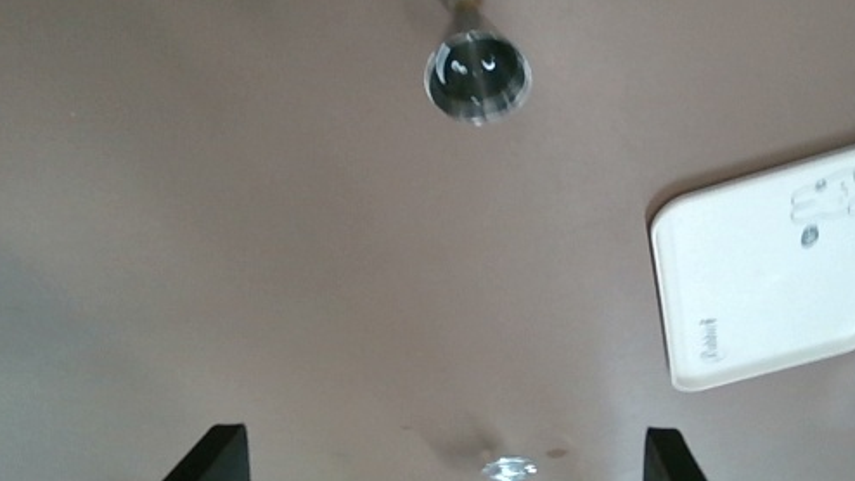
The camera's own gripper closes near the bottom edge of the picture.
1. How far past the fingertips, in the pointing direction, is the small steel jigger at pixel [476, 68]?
15.6 centimetres
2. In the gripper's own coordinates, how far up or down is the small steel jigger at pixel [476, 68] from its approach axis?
up: 11.6 centimetres
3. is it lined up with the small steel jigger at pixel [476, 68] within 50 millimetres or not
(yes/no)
no
